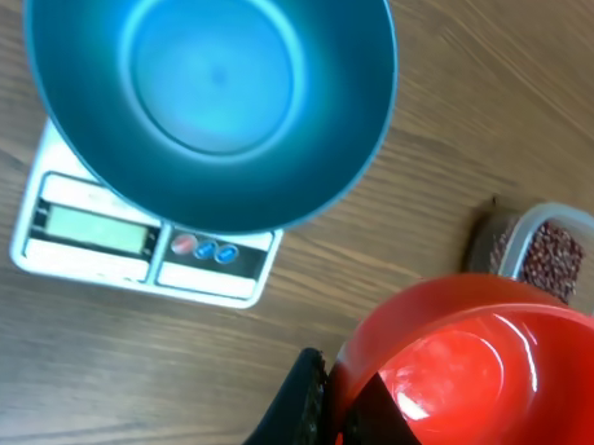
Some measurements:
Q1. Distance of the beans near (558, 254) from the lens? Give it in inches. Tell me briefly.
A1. About 15.3 inches from the camera.

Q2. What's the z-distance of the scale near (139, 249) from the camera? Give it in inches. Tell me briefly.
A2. I'd estimate 10.9 inches.

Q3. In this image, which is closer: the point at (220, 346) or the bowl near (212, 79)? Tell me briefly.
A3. Looks like the bowl near (212, 79).

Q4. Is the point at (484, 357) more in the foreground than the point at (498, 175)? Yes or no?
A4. Yes.

